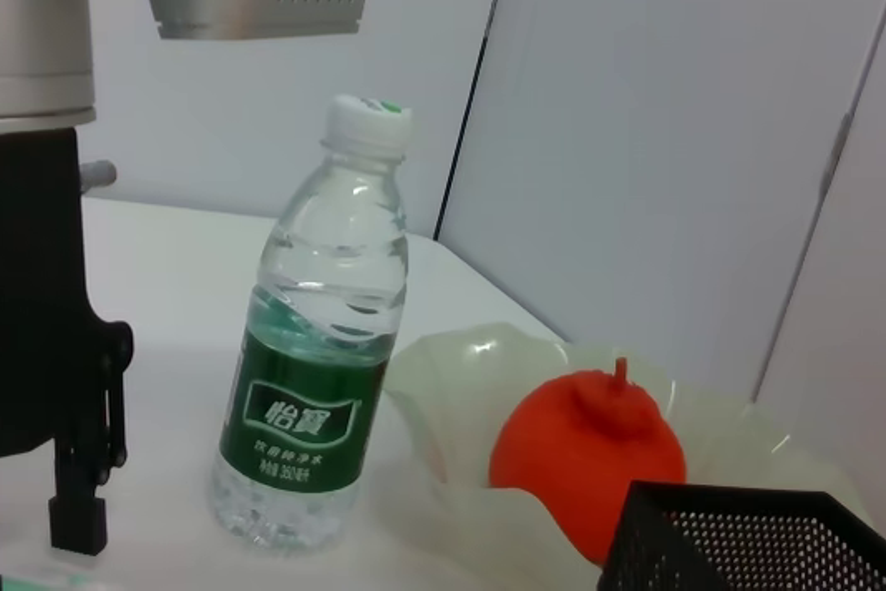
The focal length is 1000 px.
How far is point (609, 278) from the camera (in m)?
0.698
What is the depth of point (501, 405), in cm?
51.9
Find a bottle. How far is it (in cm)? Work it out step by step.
Pixel: (329, 291)
Edges: (266, 545), (377, 102)
Size in pixels = √((377 − 266)² + (545 − 102)²) = 457 px
Actual size ≈ 17.9 cm
Distance = focal length × actual size ÷ size in pixels = 1000 × 17.9 ÷ 457 = 39.2 cm
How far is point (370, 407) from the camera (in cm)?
39.9
